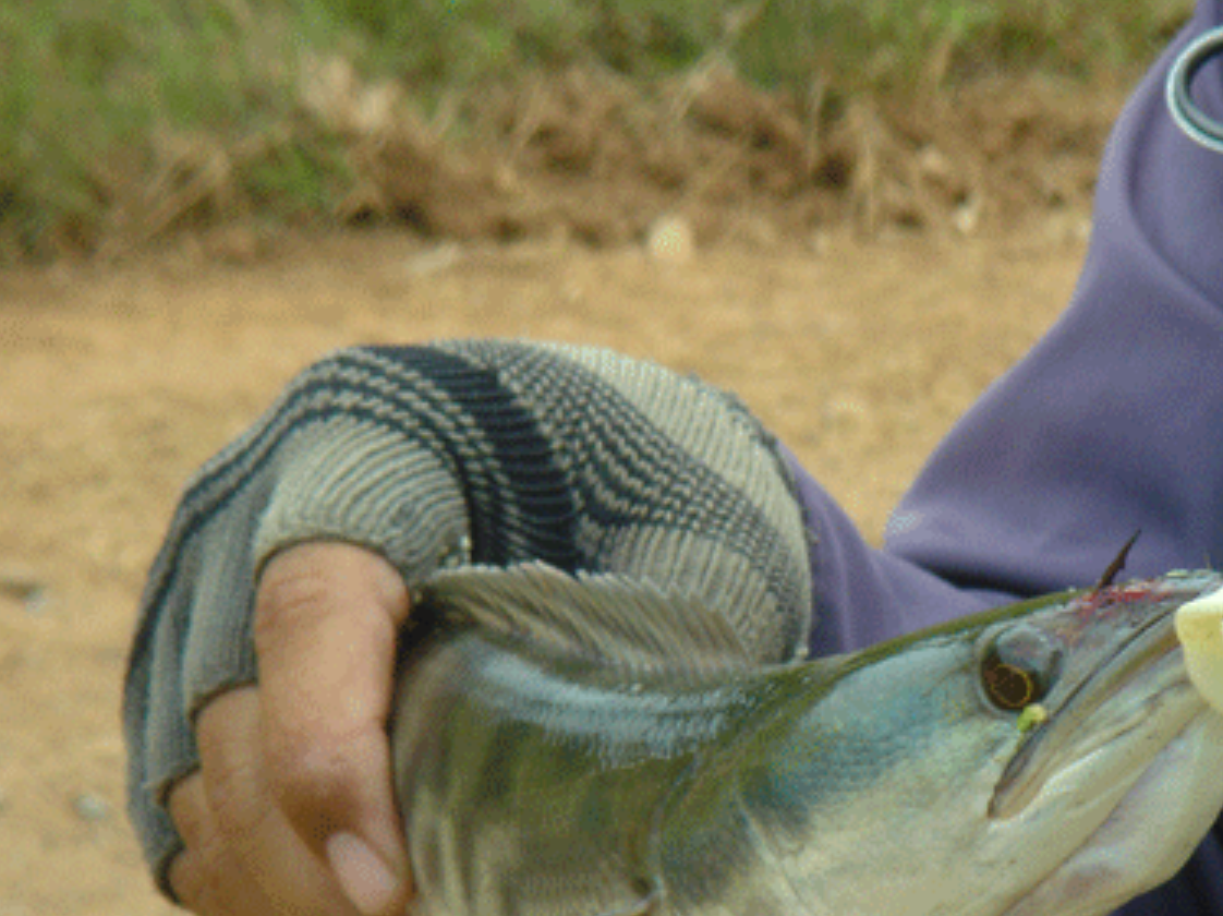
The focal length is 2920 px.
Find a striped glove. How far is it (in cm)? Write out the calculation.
Pixel: (459, 505)
Opposite edges: (145, 590), (766, 433)
Apparent size = sqrt((766 - 145)^2 + (590 - 433)^2) = 641 px
Real size: about 12.0 cm
Depth = focal length * real size / apparent size = 2920 * 12.0 / 641 = 54.7 cm
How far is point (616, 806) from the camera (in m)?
0.485
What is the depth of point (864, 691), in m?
0.452
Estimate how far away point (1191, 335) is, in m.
0.550
